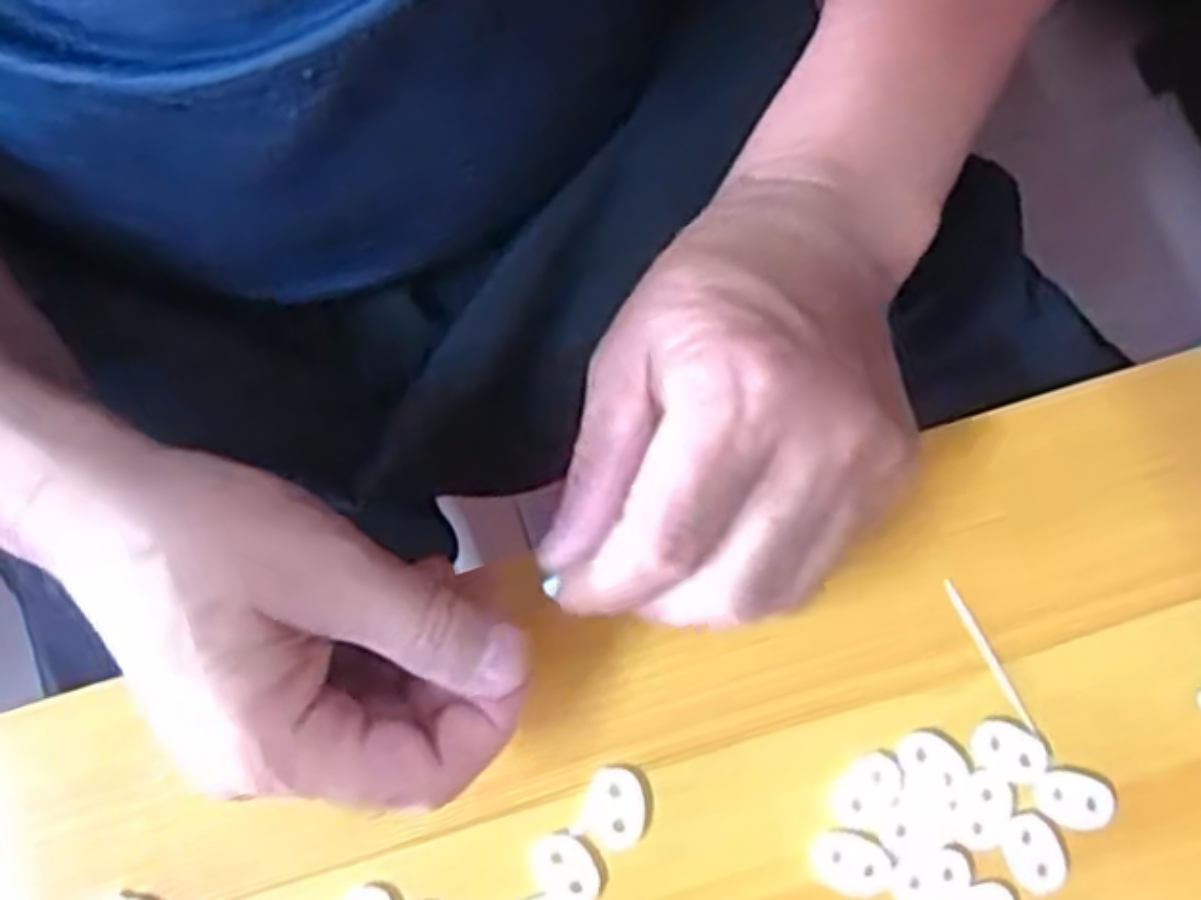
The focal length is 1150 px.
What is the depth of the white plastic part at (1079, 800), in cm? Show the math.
Opposite edges: (1033, 800), (1116, 800)
Physical size ≈ 2.5 cm
Size in the image = 1116 - 1033 = 83 px
Depth = focal length × physical size / size in the image = 1150 × 2.5 / 83 = 34.6 cm
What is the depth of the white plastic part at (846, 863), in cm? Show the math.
Opposite edges: (810, 862), (893, 862)
Physical size ≈ 2.5 cm
Size in the image = 893 - 810 = 83 px
Depth = focal length × physical size / size in the image = 1150 × 2.5 / 83 = 34.6 cm
